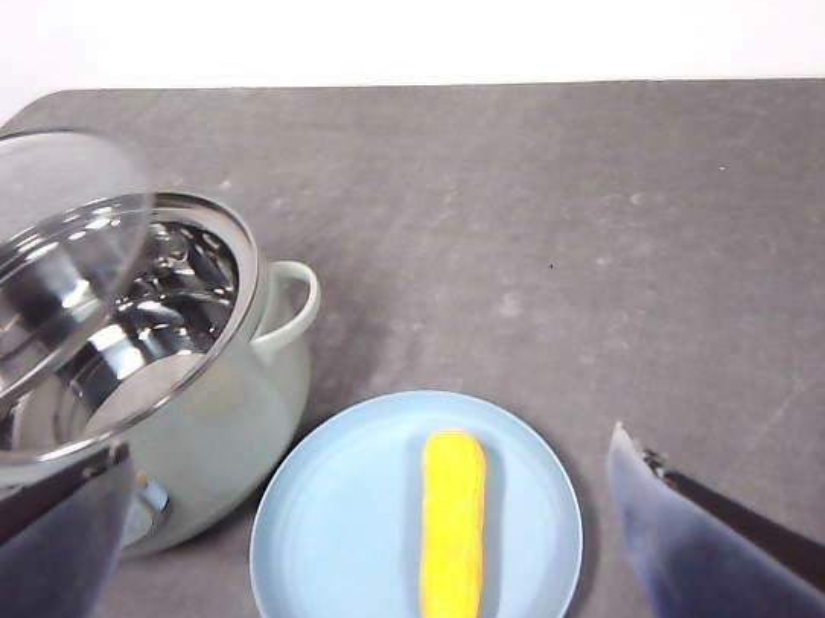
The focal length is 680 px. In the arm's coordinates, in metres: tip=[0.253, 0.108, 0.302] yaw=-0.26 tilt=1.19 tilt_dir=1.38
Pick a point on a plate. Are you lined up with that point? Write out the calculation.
Plate: pixel (340, 513)
Where the gripper would land, going straight down: below the image
Gap right in the image ≈ -0.069 m
Gap up in the image ≈ 0.160 m
Image right, in the arm's axes = (cos(yaw), sin(yaw)) = (cos(-0.26), sin(-0.26)) = (0.966, -0.257)
Image up, in the arm's axes = (-sin(yaw), cos(yaw)) = (0.257, 0.966)
Move = gap right * image right + gap up * image up = -0.069 * (0.966, -0.257) + 0.160 * (0.257, 0.966) = (-0.026, 0.172) m
Goal = tip + move = (0.253, 0.108) + (-0.026, 0.172) = (0.227, 0.280) m
Length of the move = sqrt((-0.026)^2 + 0.172^2) = 0.174 m
Lined up (within 0.02 m)? 0.174 >= 0.02, so no
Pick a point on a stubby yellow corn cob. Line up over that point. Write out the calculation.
Stubby yellow corn cob: pixel (454, 468)
Where the gripper would land, going straight down: below the image
Gap right in the image ≈ 0.008 m
Gap up in the image ≈ 0.161 m
Image right, in the arm's axes = (cos(yaw), sin(yaw)) = (cos(-0.26), sin(-0.26)) = (0.966, -0.257)
Image up, in the arm's axes = (-sin(yaw), cos(yaw)) = (0.257, 0.966)
Move = gap right * image right + gap up * image up = 0.008 * (0.966, -0.257) + 0.161 * (0.257, 0.966) = (0.049, 0.153) m
Goal = tip + move = (0.253, 0.108) + (0.049, 0.153) = (0.302, 0.261) m
Length of the move = sqrt(0.049^2 + 0.153^2) = 0.161 m
Lined up already (within 0.02 m)? 0.161 >= 0.02, so no
